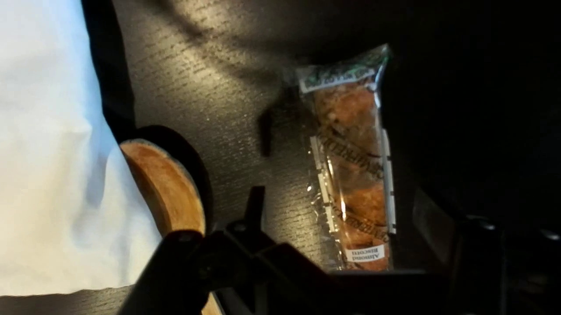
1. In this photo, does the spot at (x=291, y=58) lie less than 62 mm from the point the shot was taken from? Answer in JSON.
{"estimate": false}
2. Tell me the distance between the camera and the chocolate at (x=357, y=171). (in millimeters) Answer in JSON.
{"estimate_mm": 146}
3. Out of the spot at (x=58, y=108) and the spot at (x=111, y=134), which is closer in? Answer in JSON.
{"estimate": "spot at (x=58, y=108)"}
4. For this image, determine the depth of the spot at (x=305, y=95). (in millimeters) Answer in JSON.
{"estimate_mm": 133}
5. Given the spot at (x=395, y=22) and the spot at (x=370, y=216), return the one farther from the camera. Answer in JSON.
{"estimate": "spot at (x=370, y=216)"}
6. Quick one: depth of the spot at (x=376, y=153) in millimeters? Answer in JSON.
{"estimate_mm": 143}
